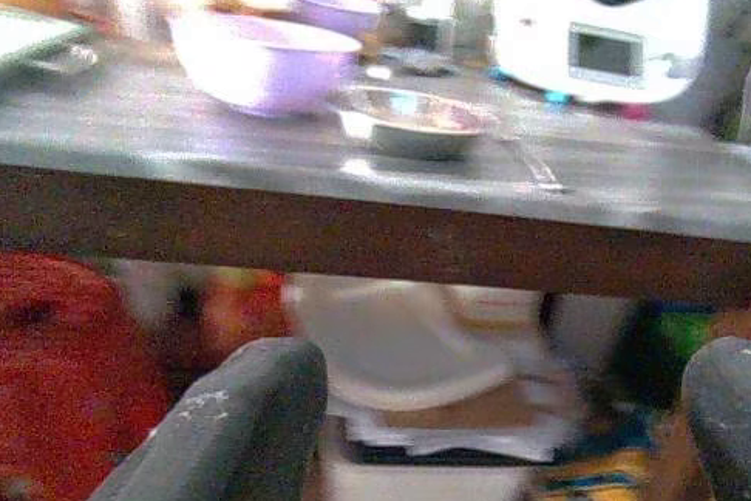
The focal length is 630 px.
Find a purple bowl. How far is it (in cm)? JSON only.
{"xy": [348, 13], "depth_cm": 81.4}
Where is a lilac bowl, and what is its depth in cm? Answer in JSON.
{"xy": [266, 67], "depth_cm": 47.3}
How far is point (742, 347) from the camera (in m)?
0.094
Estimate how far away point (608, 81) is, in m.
0.821
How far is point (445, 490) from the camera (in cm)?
95.2
